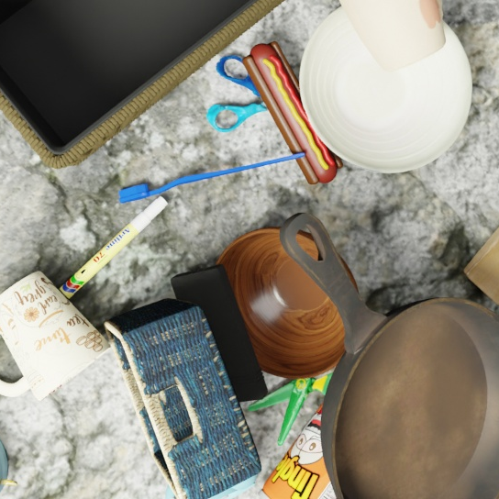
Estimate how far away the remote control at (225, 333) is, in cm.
80.4
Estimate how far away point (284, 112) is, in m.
0.816
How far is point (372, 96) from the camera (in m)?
0.821
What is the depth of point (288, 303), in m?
0.771
